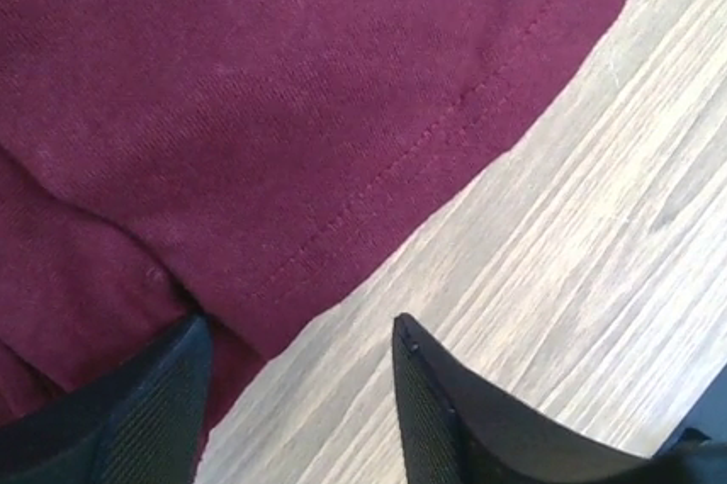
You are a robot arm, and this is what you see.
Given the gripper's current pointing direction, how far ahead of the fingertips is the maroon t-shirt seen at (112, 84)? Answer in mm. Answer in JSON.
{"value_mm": 11}
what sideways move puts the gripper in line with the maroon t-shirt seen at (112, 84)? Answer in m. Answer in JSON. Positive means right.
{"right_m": -0.030}
